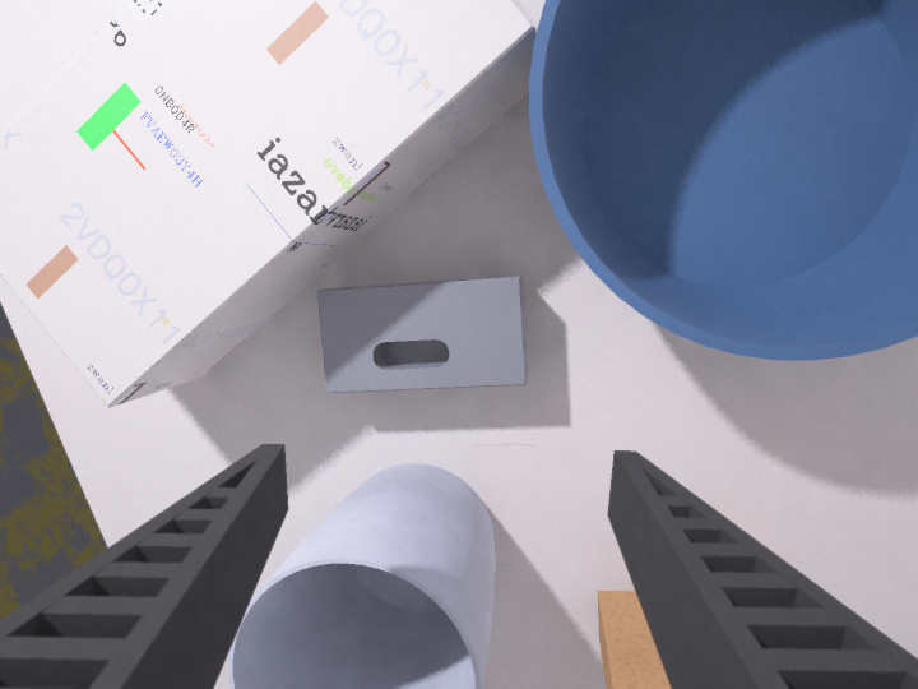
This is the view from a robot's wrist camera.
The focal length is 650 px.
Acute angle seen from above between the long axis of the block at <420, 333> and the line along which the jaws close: 5 degrees
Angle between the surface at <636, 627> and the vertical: 0 degrees
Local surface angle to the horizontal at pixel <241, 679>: 90 degrees
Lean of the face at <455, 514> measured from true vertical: 2 degrees
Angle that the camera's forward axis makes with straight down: 10 degrees
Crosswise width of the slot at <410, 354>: 1.0 centimetres
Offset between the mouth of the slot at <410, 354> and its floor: 1.4 centimetres
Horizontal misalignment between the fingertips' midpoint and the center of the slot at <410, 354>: 3.1 centimetres
